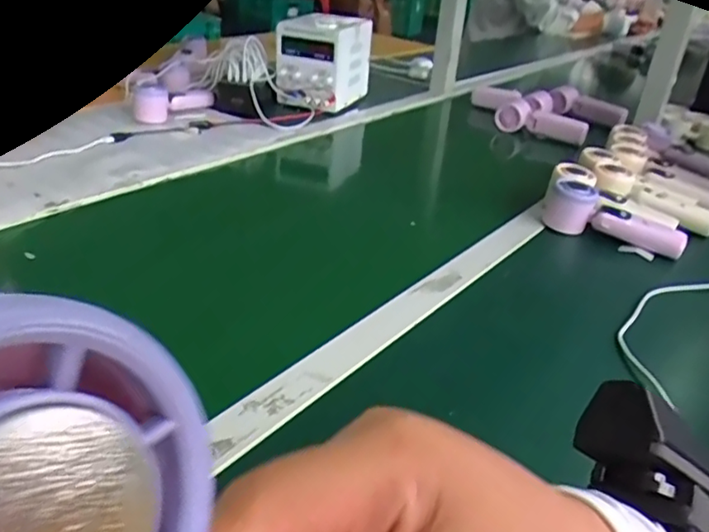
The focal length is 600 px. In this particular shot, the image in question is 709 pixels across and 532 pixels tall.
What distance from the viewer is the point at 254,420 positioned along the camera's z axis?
44.0 centimetres

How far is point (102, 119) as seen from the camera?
101.2 centimetres

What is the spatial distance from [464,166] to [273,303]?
571mm

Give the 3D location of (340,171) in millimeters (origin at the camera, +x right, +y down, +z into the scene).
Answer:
(-29, -202, 1270)

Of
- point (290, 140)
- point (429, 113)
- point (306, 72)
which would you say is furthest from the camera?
point (429, 113)

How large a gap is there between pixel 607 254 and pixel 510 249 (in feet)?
0.51

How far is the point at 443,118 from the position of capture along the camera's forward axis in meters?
1.45

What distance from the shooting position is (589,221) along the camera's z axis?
2.482 ft

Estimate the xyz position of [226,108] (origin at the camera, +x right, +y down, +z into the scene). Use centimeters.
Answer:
(-23.8, -29.4, 111.3)

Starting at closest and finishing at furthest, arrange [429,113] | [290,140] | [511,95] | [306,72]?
[290,140] → [306,72] → [511,95] → [429,113]

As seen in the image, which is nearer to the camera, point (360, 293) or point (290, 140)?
point (290, 140)

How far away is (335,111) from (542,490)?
1061mm

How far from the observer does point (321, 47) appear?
1.12 meters

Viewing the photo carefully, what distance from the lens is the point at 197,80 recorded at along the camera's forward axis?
1.17m

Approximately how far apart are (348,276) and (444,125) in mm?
450

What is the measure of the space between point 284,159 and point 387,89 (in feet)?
1.70

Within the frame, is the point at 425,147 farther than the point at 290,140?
Yes

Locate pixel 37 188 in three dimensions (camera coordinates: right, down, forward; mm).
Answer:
(-398, -97, 749)

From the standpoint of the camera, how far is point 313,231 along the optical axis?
1259mm

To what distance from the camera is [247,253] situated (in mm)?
1262

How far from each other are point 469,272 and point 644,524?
1.513 feet

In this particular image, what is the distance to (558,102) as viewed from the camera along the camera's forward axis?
4.347 feet

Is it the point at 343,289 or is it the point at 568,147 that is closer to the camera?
the point at 568,147
